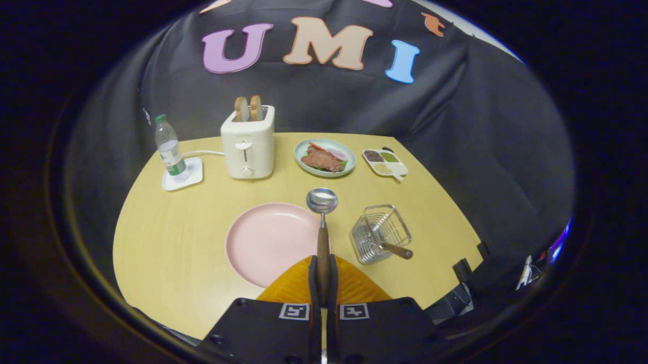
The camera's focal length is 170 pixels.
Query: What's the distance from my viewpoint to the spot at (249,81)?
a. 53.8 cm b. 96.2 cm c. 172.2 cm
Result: a. 53.8 cm
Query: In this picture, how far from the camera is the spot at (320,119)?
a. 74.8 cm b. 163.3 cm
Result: a. 74.8 cm
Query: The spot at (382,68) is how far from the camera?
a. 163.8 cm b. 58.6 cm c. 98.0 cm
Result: b. 58.6 cm
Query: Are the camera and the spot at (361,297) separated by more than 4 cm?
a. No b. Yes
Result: b. Yes
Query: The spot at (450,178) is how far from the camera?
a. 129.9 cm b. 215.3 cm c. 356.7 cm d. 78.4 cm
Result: d. 78.4 cm
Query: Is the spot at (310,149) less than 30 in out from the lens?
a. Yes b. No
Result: a. Yes
